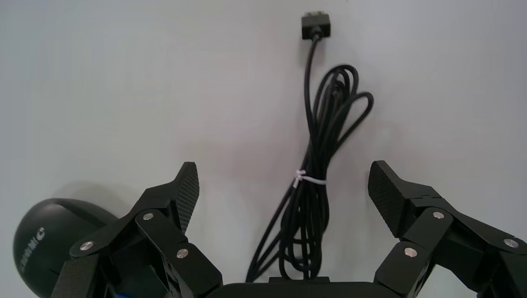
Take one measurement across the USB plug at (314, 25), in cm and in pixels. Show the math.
Actual span: about 1.7 cm
Opposite edges: (301, 25), (330, 25)
Span in the image = 330 - 301 = 29 px
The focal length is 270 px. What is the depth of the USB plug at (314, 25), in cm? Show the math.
Depth = focal length * actual span / span in the image = 270 * 1.7 / 29 = 15.8 cm
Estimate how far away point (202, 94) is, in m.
0.191
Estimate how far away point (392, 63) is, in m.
0.166
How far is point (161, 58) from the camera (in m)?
0.198
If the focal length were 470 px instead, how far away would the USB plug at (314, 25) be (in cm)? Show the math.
Depth = focal length * actual span / span in the image = 470 * 1.7 / 29 = 27.6 cm
